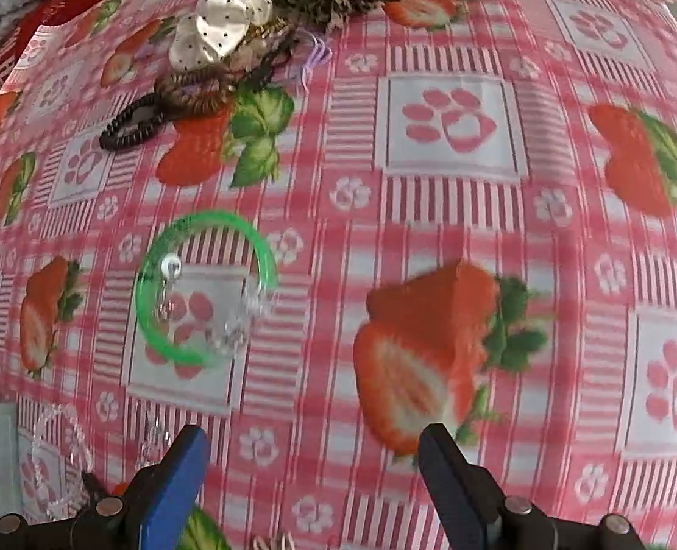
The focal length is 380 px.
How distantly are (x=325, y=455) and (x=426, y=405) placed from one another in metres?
0.05

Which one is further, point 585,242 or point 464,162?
point 464,162

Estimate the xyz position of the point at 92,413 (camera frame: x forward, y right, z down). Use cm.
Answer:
(17.7, -14.7, 7.8)

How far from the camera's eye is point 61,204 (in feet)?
0.75

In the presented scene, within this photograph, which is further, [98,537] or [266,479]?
[266,479]

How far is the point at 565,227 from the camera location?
0.15m

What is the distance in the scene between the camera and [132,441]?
0.550 ft

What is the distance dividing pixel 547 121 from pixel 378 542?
225 mm

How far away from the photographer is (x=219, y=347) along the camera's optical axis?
171 mm

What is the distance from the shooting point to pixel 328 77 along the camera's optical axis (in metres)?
0.20

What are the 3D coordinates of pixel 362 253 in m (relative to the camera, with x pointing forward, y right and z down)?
(0.170, 0.011, -0.010)

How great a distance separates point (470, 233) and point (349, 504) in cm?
13.1

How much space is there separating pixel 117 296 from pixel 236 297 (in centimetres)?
8.1

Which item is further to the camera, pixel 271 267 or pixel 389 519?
pixel 271 267

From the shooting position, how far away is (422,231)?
0.547ft

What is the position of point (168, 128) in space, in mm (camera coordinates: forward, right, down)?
(219, -110, -102)

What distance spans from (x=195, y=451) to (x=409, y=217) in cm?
13.1

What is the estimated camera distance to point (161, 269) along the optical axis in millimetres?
181

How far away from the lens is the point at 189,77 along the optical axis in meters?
0.22

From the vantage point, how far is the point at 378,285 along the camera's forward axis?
165 millimetres

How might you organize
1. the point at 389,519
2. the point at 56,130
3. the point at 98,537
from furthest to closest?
the point at 56,130
the point at 389,519
the point at 98,537

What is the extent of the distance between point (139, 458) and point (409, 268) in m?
0.17

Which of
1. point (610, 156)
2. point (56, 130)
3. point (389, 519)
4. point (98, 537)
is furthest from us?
point (56, 130)
